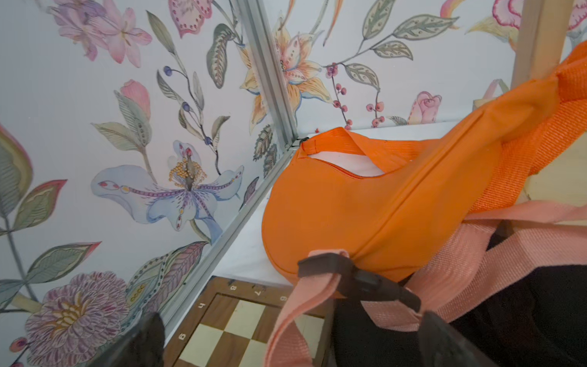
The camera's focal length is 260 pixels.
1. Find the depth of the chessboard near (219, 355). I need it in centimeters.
~18.4cm.
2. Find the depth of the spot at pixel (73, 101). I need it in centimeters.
~25.4cm.
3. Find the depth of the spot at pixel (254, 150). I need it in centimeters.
~50.6cm.
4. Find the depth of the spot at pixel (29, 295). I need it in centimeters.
~22.8cm.
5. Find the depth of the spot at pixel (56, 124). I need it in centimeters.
~24.3cm.
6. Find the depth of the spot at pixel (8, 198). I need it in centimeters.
~21.6cm.
